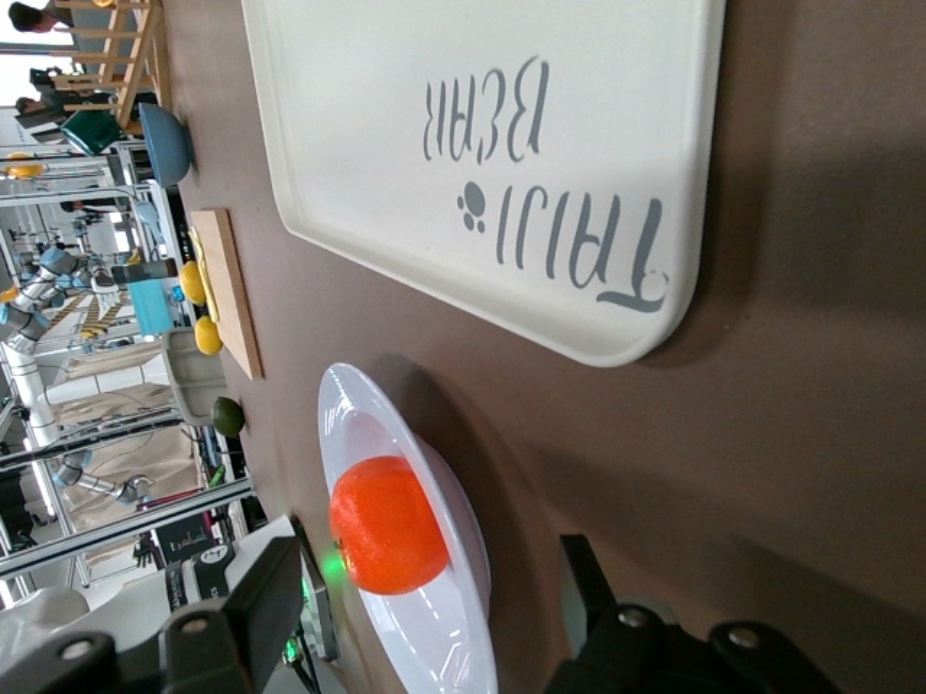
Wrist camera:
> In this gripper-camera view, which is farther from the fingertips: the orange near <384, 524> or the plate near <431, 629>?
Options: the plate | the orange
the plate
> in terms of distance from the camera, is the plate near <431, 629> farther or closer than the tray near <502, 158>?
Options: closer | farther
farther
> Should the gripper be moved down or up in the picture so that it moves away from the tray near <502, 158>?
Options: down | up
down
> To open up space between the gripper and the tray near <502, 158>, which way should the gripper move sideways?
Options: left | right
left
